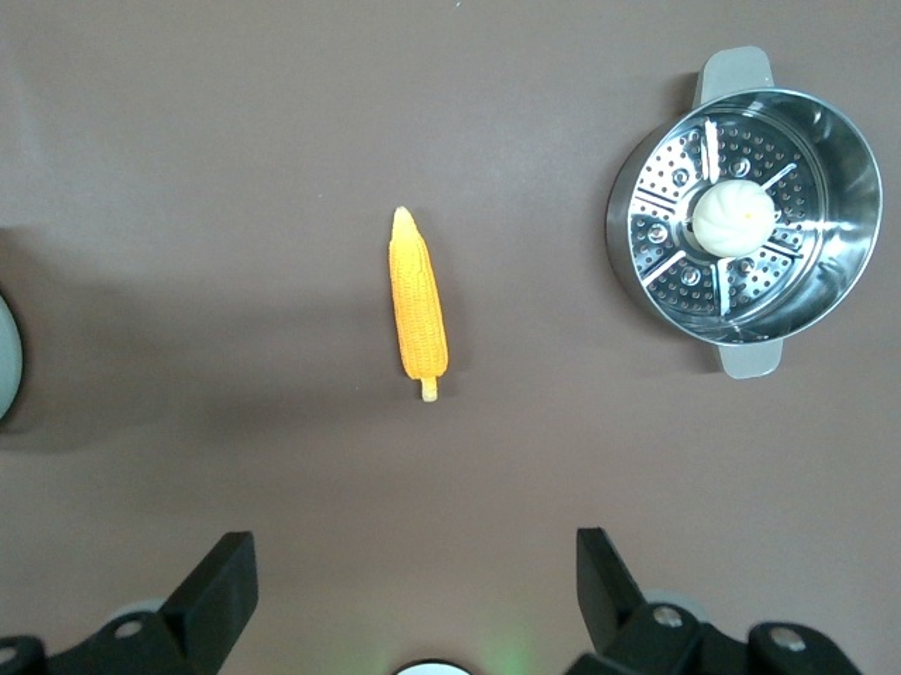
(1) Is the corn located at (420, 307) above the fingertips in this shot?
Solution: yes
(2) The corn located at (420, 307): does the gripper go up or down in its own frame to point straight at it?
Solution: up
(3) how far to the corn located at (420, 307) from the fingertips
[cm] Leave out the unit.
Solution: 40.5
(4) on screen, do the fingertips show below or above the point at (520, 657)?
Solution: above
